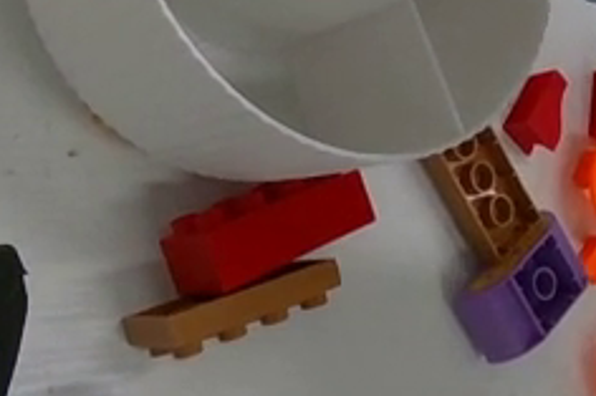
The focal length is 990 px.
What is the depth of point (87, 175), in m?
0.309
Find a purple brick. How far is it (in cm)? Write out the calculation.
Pixel: (524, 296)
Edge pixels: (473, 342), (574, 251)
Apparent size = √((574 - 473)² + (342 - 251)²) = 136 px
Actual size ≈ 5.7 cm
Distance from the camera = focal length · actual size / apparent size = 990 · 5.7 / 136 = 41.5 cm
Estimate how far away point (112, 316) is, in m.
0.307
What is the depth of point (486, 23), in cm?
31.4
